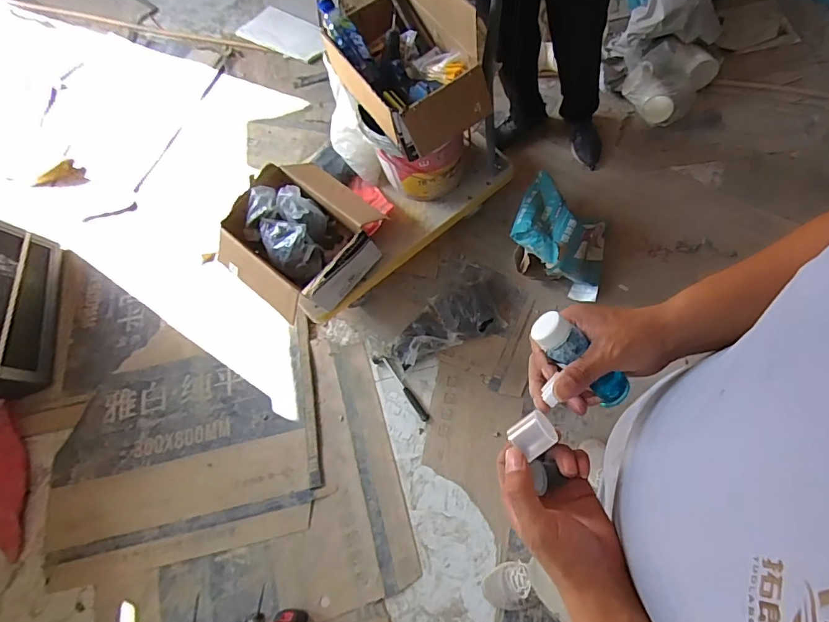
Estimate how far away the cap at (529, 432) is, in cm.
39.6
